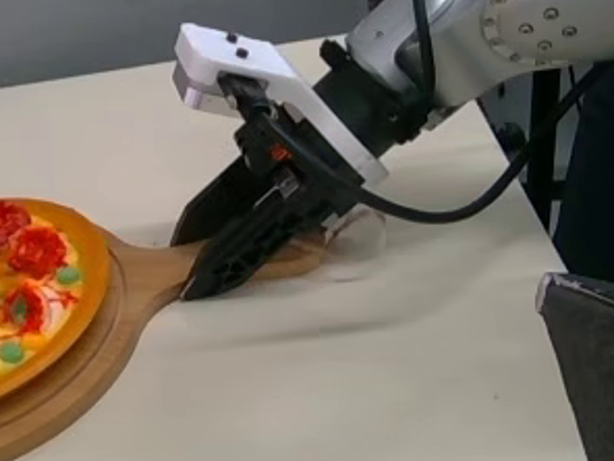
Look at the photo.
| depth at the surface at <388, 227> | 17.7 in |
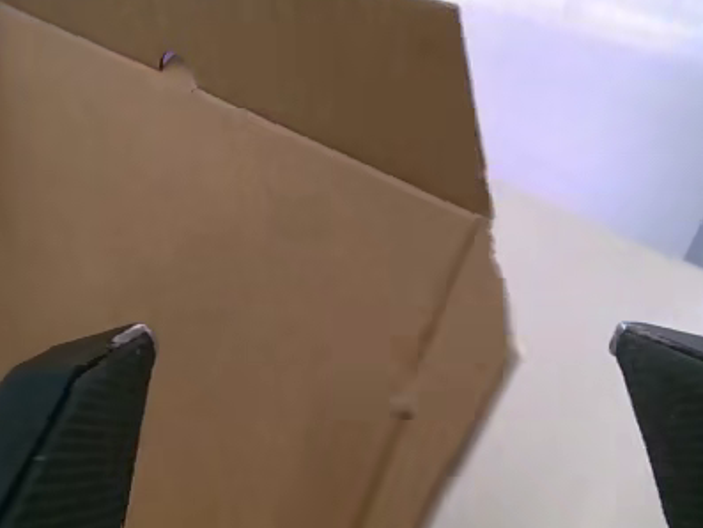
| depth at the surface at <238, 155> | 6.5 in |
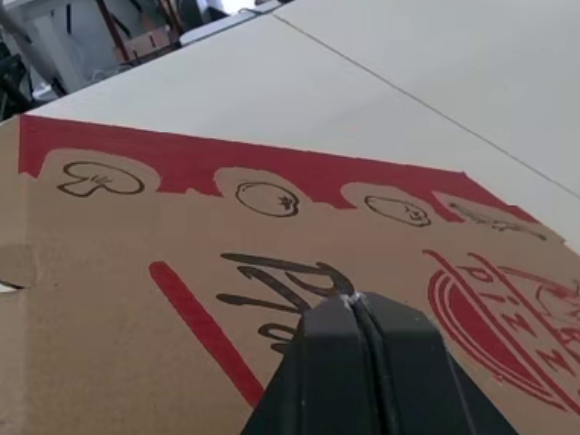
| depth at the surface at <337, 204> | 7.4 in |
